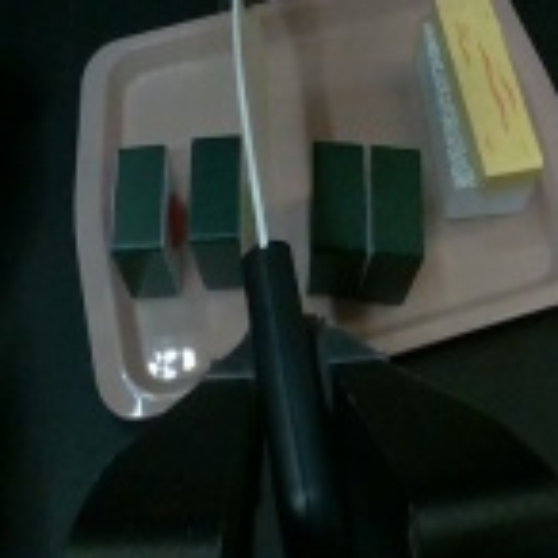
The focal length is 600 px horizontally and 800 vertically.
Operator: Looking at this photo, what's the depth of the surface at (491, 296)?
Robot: about 29.3 cm
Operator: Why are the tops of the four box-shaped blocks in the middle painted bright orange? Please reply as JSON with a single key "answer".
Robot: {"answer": "They aren't orange; the tops of those four blocks are dark green."}
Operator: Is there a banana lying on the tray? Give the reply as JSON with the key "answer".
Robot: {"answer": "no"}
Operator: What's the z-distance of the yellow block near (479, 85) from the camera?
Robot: about 29.1 cm
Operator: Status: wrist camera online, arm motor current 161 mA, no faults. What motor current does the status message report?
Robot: 161 mA
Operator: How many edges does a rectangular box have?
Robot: A rectangular box has 12 edges.
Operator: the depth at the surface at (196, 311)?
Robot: about 29.9 cm
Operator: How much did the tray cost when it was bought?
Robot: The photo doesn't show what the tray cost, so I can't tell.
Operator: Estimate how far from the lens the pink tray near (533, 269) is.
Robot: about 29.7 cm
